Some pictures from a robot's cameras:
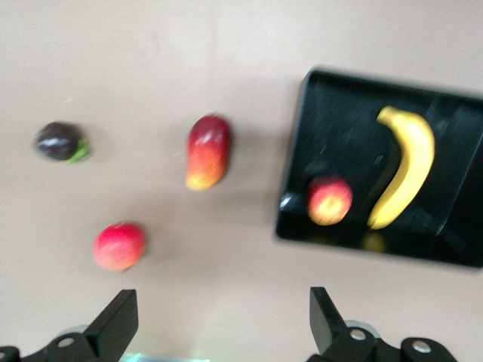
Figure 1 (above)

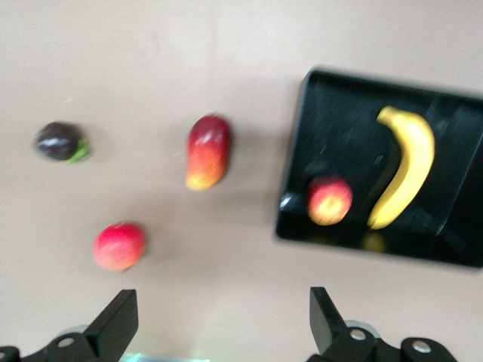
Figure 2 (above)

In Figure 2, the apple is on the right.
